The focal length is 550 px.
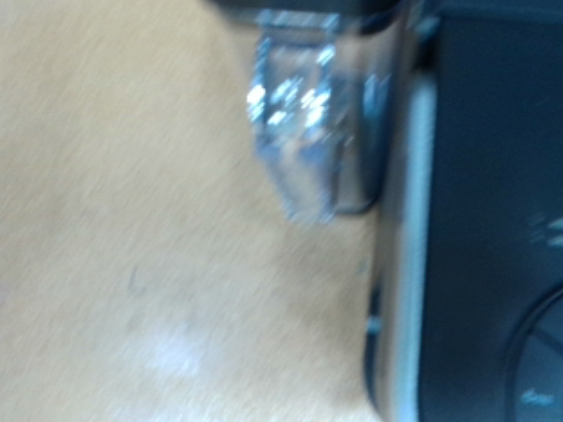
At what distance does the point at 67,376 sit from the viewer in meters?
0.456

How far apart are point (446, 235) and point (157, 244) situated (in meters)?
0.363

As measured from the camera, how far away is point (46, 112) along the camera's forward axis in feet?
1.712

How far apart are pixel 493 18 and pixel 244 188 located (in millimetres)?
333

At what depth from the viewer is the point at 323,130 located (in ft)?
0.662

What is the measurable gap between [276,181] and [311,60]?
59mm

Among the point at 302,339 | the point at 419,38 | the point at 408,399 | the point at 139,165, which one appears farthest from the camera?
the point at 139,165

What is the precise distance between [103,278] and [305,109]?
33.1cm

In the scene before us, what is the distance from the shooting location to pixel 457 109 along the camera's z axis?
0.156 meters

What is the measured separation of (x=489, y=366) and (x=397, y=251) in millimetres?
37

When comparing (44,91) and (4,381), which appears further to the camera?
(44,91)

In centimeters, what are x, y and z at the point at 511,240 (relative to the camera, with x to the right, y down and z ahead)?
(6.0, 0.8, 14.4)

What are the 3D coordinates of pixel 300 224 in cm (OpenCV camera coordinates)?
(1.6, 1.1, 46.6)

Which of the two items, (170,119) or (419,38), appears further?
(170,119)

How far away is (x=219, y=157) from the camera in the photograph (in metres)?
0.491

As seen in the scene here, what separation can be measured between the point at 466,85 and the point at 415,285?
6.0 cm

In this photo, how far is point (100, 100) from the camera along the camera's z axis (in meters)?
0.519

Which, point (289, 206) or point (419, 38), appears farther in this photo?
point (289, 206)

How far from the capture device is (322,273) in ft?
1.489

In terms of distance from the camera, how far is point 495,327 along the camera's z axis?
13.9 centimetres

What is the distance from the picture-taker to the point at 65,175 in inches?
19.80

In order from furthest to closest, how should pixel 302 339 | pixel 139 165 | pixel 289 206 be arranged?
1. pixel 139 165
2. pixel 302 339
3. pixel 289 206

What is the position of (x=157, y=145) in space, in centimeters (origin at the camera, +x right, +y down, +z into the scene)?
(-11.2, -6.0, 50.1)
